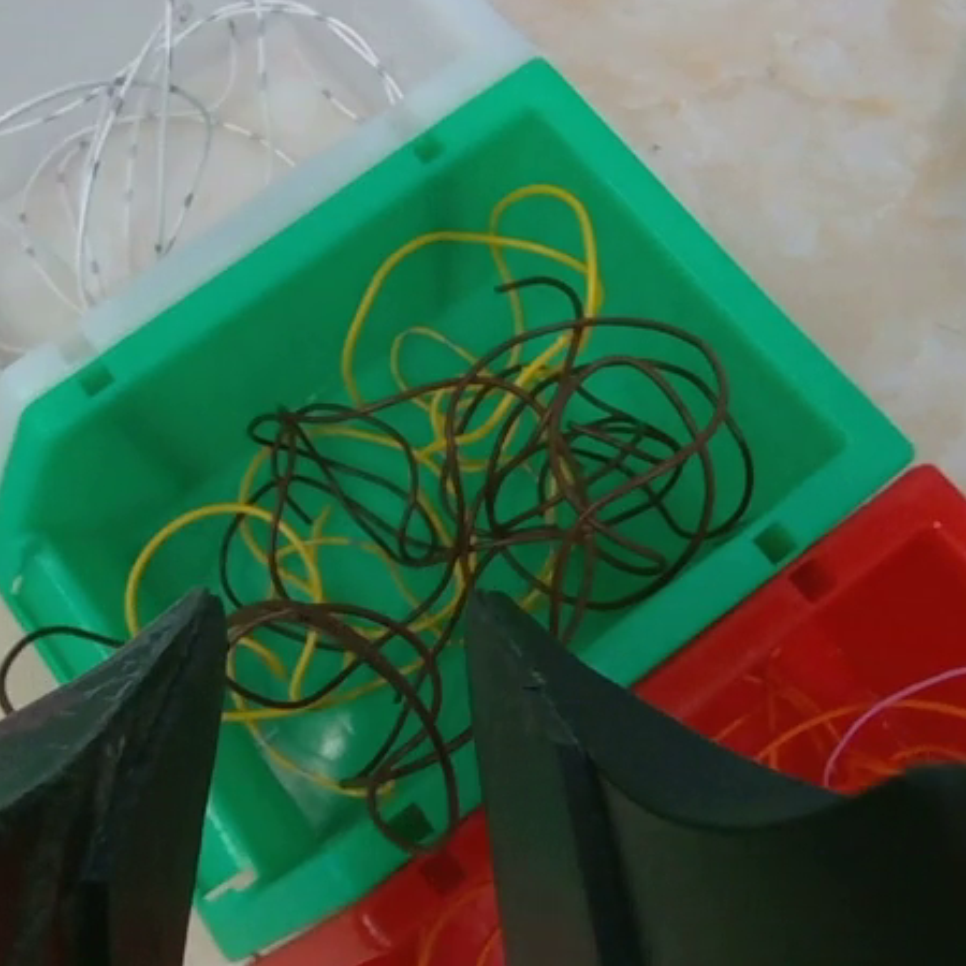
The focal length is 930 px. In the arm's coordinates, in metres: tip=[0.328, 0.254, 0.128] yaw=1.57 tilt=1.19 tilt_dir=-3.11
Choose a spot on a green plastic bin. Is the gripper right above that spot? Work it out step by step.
Green plastic bin: pixel (129, 445)
Going straight down, the gripper lands at: (386, 676)
Error right in the picture ≈ -0.056 m
Error up in the picture ≈ 0.048 m
Picture right, in the arm's axes = (cos(yaw), sin(yaw)) = (cos(1.57), sin(1.57)) = (0.001, 1.000)
Picture up, in the arm's axes = (-sin(yaw), cos(yaw)) = (-1.000, 0.001)
Move = error right × picture right + error up × picture up = -0.056 × (0.001, 1.000) + 0.048 × (-1.000, 0.001) = (-0.048, -0.056) m
New position = tip + move = (0.328, 0.254) + (-0.048, -0.056) = (0.280, 0.198) m
Length of the move = √((-0.048)² + (-0.056)²) = 0.074 m
Lined up (within 0.02 m)? 0.074 ≥ 0.02, so no
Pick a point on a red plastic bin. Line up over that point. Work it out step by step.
Red plastic bin: pixel (913, 599)
Going straight down, the gripper lands at: (386, 676)
Error right in the picture ≈ 0.107 m
Error up in the picture ≈ 0.007 m
Picture right, in the arm's axes = (cos(yaw), sin(yaw)) = (cos(1.57), sin(1.57)) = (0.001, 1.000)
Picture up, in the arm's axes = (-sin(yaw), cos(yaw)) = (-1.000, 0.001)
Move = error right × picture right + error up × picture up = 0.107 × (0.001, 1.000) + 0.007 × (-1.000, 0.001) = (-0.007, 0.107) m
New position = tip + move = (0.328, 0.254) + (-0.007, 0.107) = (0.321, 0.361) m
Length of the move = √((-0.007)² + 0.107²) = 0.107 m
Lined up to begin with (within 0.02 m)? 0.107 ≥ 0.02, so no
